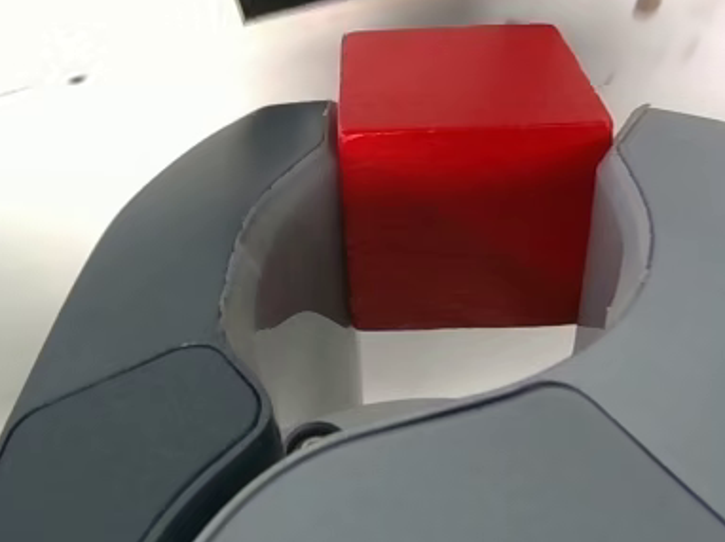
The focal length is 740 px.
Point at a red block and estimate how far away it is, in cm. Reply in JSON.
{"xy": [496, 252], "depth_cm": 11.4}
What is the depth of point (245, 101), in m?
0.22
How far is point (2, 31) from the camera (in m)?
0.20
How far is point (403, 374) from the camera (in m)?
0.29
